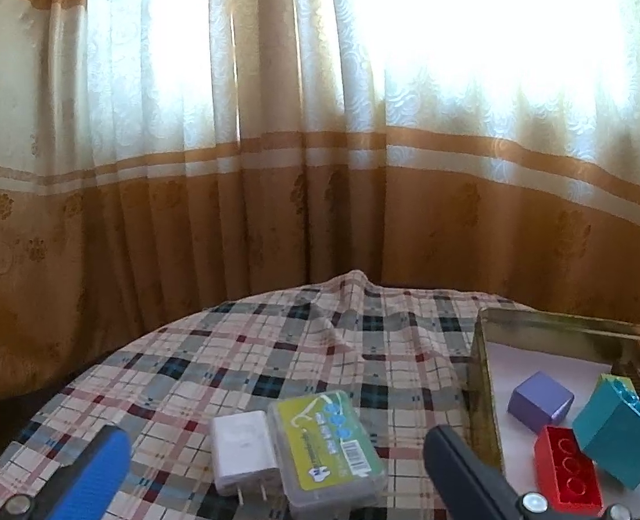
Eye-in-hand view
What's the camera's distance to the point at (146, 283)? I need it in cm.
100.3 cm

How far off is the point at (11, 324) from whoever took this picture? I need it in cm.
71.0 cm

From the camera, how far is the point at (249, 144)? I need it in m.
0.679 m

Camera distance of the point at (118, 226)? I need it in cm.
100.7 cm

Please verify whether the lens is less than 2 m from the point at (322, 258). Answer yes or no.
Yes

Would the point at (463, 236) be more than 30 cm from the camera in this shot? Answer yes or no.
Yes

